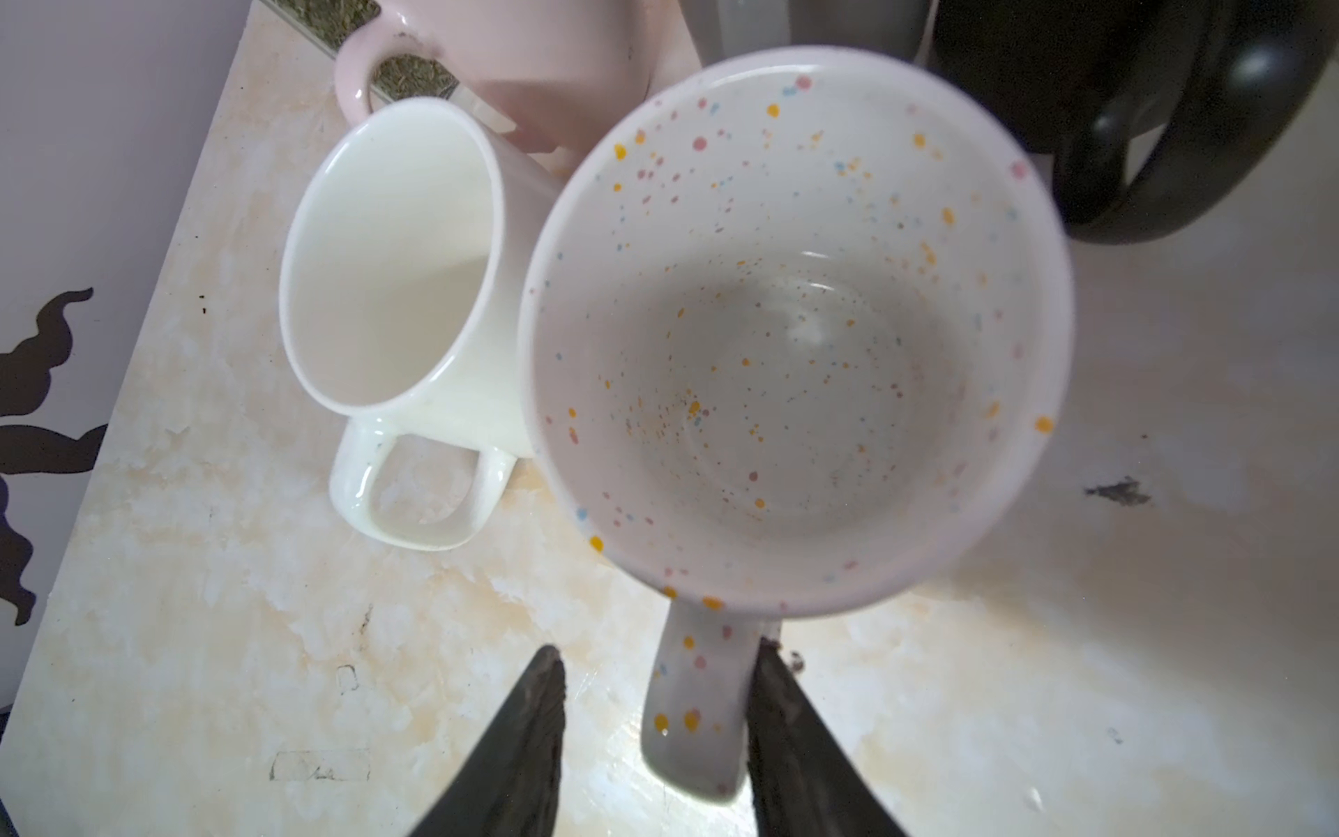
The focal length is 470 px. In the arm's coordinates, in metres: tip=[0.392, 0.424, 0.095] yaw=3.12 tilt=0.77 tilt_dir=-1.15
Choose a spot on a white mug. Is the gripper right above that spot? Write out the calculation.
White mug: at (425, 204)
Going straight down, the gripper lands at: (645, 664)
Offset right in the image: about -0.079 m
Offset up in the image: about 0.119 m
Image right, in the arm's axes = (cos(yaw), sin(yaw)) = (cos(3.12), sin(3.12)) = (-1.000, 0.022)
Image up, in the arm's axes = (-sin(yaw), cos(yaw)) = (-0.022, -1.000)
Move = offset right * image right + offset up * image up = -0.079 * (-1.000, 0.022) + 0.119 * (-0.022, -1.000) = (0.076, -0.121) m
New position = tip + move = (0.392, 0.424) + (0.076, -0.121) = (0.468, 0.303) m
Length of the move = sqrt(0.076^2 + (-0.121)^2) = 0.143 m
Lined up (within 0.02 m)? 0.143 >= 0.02, so no
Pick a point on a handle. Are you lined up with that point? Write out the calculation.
Handle: at (708, 640)
Going straight down, the gripper lands at: (645, 664)
Offset right in the image: about 0.016 m
Offset up in the image: about 0.007 m
Image right, in the arm's axes = (cos(yaw), sin(yaw)) = (cos(3.12), sin(3.12)) = (-1.000, 0.022)
Image up, in the arm's axes = (-sin(yaw), cos(yaw)) = (-0.022, -1.000)
Move = offset right * image right + offset up * image up = 0.016 * (-1.000, 0.022) + 0.007 * (-0.022, -1.000) = (-0.016, -0.007) m
New position = tip + move = (0.392, 0.424) + (-0.016, -0.007) = (0.376, 0.417) m
Length of the move = sqrt((-0.016)^2 + (-0.007)^2) = 0.017 m
Lined up (within 0.02 m)? 0.017 < 0.02, so yes
